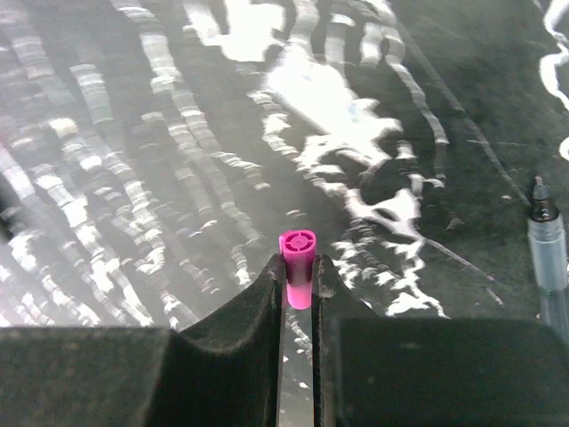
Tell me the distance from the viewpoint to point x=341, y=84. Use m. 0.127 m.
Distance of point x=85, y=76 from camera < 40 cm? Yes.
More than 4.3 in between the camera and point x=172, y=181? Yes.
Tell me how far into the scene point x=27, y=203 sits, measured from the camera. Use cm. 29.8 cm.
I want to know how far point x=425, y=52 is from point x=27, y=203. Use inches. 11.8 in.
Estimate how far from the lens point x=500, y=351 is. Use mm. 31 mm.
